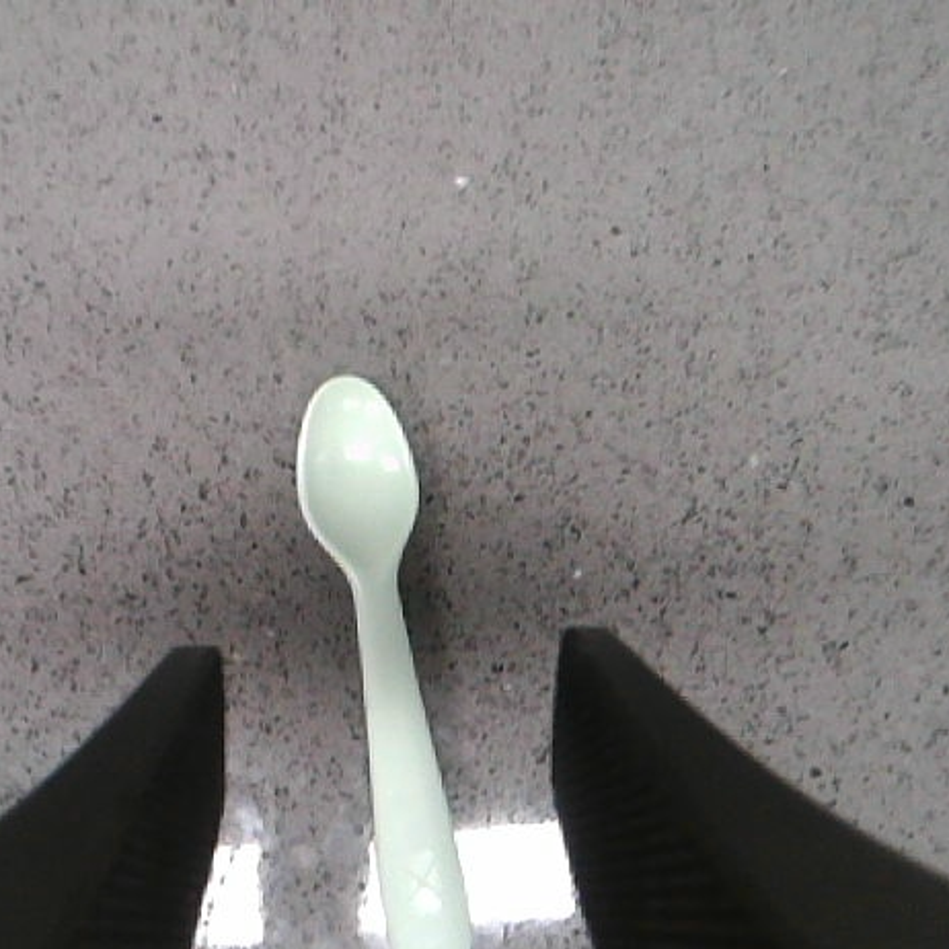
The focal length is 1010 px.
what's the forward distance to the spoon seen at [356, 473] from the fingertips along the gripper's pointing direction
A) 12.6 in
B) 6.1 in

B) 6.1 in

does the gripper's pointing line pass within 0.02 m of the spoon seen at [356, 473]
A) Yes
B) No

B) No

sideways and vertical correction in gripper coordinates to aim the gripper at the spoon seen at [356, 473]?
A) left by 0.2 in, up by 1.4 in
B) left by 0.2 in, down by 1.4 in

B) left by 0.2 in, down by 1.4 in

